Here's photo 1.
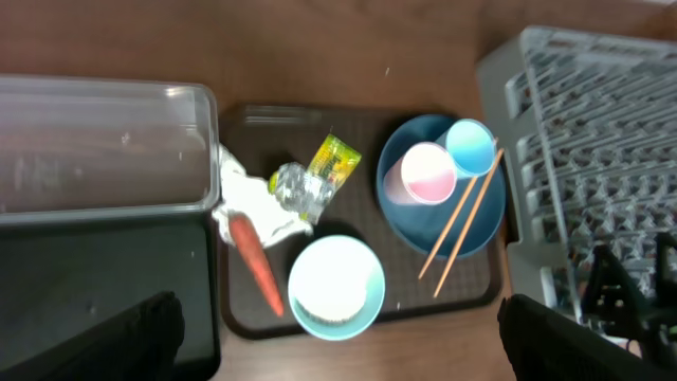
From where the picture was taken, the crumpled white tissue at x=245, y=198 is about 43.2cm away.
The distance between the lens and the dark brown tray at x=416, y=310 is 48.2cm.
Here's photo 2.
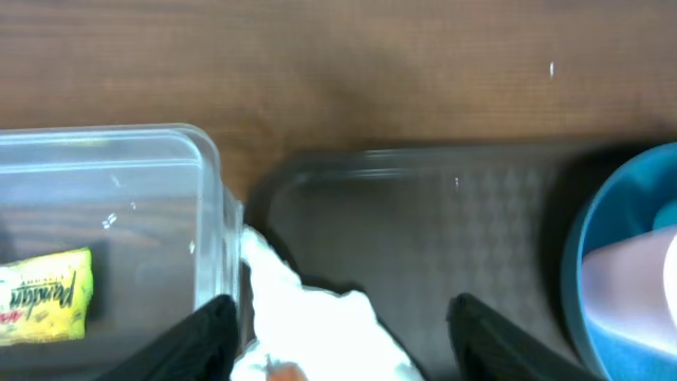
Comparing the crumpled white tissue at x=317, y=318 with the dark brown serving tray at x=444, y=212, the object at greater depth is the dark brown serving tray.
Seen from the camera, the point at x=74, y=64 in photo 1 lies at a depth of 42.3cm.
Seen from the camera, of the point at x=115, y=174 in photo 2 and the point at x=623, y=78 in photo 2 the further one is the point at x=623, y=78 in photo 2.
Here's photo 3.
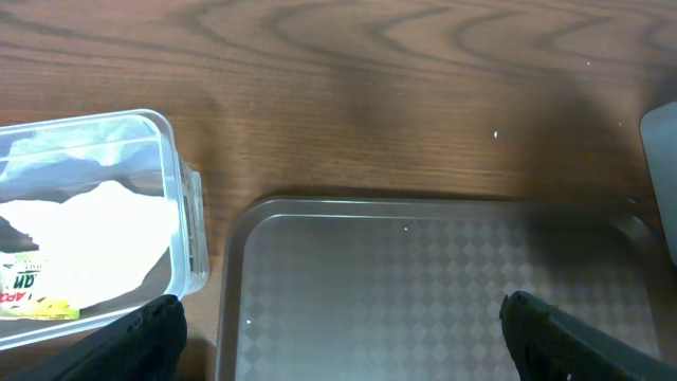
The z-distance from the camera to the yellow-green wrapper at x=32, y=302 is 26.7cm.
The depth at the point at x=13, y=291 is 26.8cm.
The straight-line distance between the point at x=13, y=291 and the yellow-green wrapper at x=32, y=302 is 1.8cm.
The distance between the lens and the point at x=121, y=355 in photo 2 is 23.0cm.
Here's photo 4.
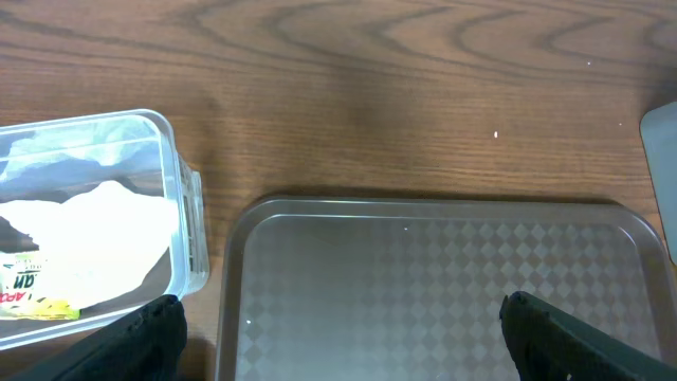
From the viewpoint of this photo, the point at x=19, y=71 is 33.0cm away.
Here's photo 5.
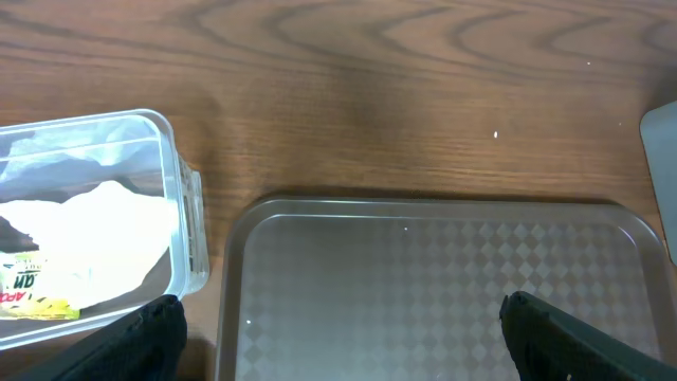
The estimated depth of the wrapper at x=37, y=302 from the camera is 26.7cm.
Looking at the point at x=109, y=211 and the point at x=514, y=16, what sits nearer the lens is the point at x=109, y=211.
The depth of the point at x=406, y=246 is 31.8cm.
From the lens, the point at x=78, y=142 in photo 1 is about 40.6cm away.
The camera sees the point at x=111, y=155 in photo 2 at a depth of 19.2cm.
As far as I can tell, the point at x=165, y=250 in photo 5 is 29.3cm from the camera.
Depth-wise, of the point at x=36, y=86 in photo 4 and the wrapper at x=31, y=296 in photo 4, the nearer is the wrapper at x=31, y=296 in photo 4.
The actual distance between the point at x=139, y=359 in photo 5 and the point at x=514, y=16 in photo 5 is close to 47.4cm.
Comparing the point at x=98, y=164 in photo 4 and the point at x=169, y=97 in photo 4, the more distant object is the point at x=169, y=97 in photo 4.
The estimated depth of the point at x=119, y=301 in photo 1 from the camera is 38.6cm.
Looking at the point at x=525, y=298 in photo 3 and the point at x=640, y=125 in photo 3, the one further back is the point at x=640, y=125 in photo 3.
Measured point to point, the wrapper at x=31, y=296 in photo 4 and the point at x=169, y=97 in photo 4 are 20.2cm apart.
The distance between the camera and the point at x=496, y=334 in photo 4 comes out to 30.5cm.
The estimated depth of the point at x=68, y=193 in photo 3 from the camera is 29.6cm.
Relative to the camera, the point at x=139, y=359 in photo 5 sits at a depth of 8.0cm.
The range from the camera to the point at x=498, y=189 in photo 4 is 34.3cm.
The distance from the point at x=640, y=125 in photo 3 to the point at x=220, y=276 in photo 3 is 46.8cm.
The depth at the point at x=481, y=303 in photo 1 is 50.7cm.
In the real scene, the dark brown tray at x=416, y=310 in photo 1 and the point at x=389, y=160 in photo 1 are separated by 21.5cm, point to point.
